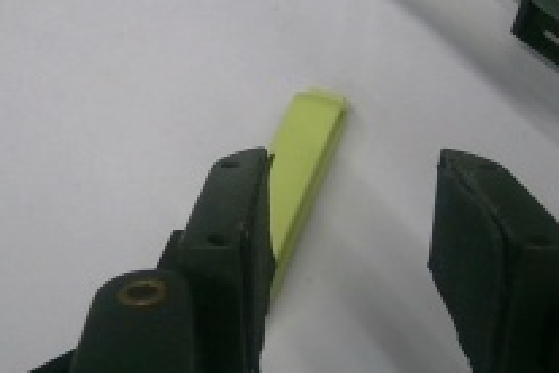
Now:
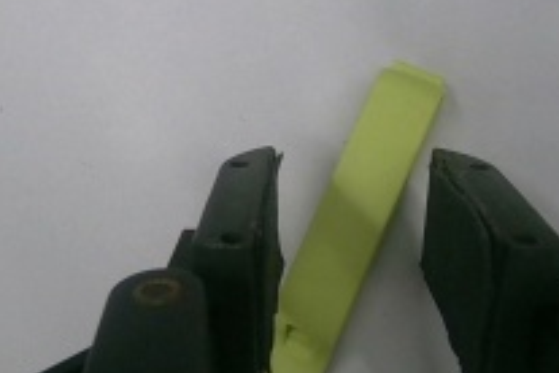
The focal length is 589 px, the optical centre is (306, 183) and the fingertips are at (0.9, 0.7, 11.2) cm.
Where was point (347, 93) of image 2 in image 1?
[276, 118]
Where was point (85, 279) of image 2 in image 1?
[74, 280]
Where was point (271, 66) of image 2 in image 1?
[218, 101]
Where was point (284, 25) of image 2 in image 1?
[228, 72]
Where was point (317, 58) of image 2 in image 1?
[253, 94]
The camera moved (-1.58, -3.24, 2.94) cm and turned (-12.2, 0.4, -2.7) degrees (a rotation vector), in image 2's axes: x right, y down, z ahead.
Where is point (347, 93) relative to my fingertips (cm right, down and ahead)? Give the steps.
Same point in image 1: (276, 118)
Lens distortion: small
Without the rotation = (276, 118) rotated by (12.2, -0.4, 2.7) degrees = (277, -16)
Parallax in y = -16 - 93 = -109 px
Pixels from centre = -16 - 183 = -199 px
Depth = (focal length · move down - pixels from centre · move ahead) / parallax = (589 · (-3.24) - (-199) · 2.94) / (-109) = (-1908.36 - (-585.06)) / (-109) = -1323.3 / (-109) = 12.1 cm
Right of the camera = (x - centre x) · depth / focal length = (347 - 306) · 12.1 / 589 = 0.8 cm
Down from the camera = (y - centre y) · depth / focal length = (93 - 183) · 12.1 / 589 = -1.8 cm
Offset = (right, down, depth) - fingertips = (0.8, -1.8, 12.1) - (0.9, 0.7, 11.2) = (-0.1, -2.5, 0.9) cm
Between the fingers? no
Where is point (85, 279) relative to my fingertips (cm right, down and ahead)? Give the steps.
Same point in image 1: (74, 280)
Lens distortion: small
Without the rotation = (74, 280) rotated by (12.2, -0.4, 2.7) degrees = (70, 143)
Parallax in y = 143 - 279 = -136 px
Pixels from centre = 143 - 183 = -40 px
Depth = (focal length · move down - pixels from centre · move ahead) / parallax = (589 · (-3.24) - (-40) · 2.94) / (-136) = (-1908.36 - (-117.6)) / (-136) = -1790.76 / (-136) = 13.2 cm
Right of the camera = (x - centre x) · depth / focal length = (85 - 306) · 13.2 / 589 = -5.0 cm
Down from the camera = (y - centre y) · depth / focal length = (279 - 183) · 13.2 / 589 = 2.2 cm
Offset = (right, down, depth) - fingertips = (-5.0, 2.2, 13.2) - (0.9, 0.7, 11.2) = (-5.9, 1.5, 2.0) cm
Between the fingers? no
